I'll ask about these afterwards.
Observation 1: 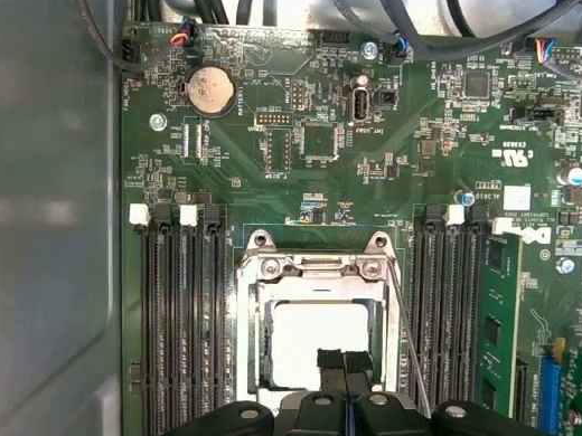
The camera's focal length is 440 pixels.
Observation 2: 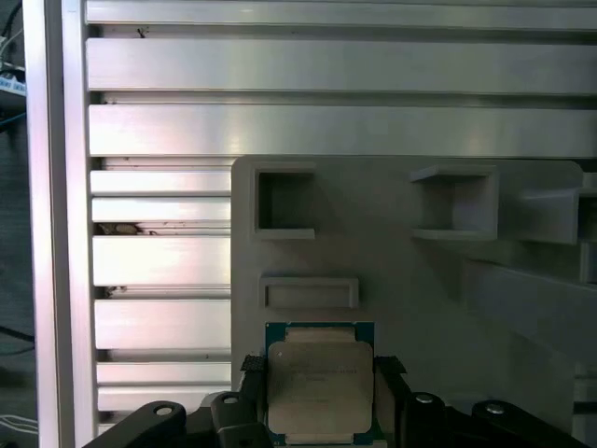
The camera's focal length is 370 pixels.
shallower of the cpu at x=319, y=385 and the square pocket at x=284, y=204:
cpu
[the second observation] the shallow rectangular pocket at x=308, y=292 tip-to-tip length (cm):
5.7
